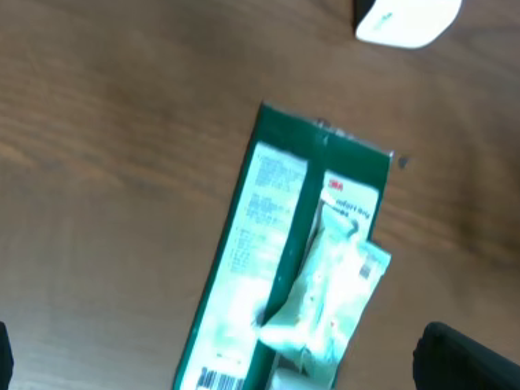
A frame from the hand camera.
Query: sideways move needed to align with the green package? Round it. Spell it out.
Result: right nine centimetres
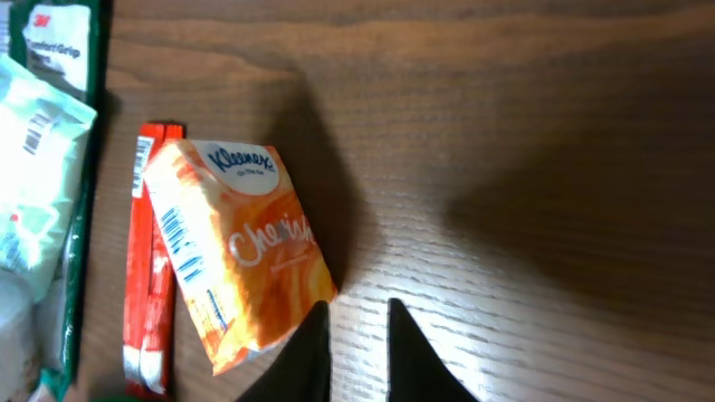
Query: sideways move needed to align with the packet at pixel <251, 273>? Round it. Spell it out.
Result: left three centimetres
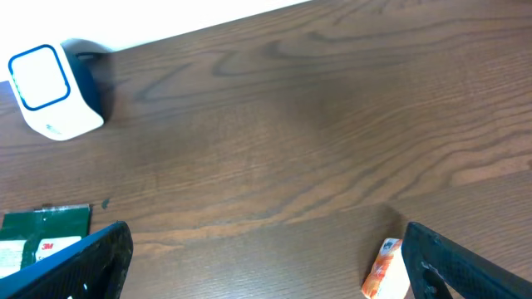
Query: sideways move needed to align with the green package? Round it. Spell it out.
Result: left thirty-three centimetres
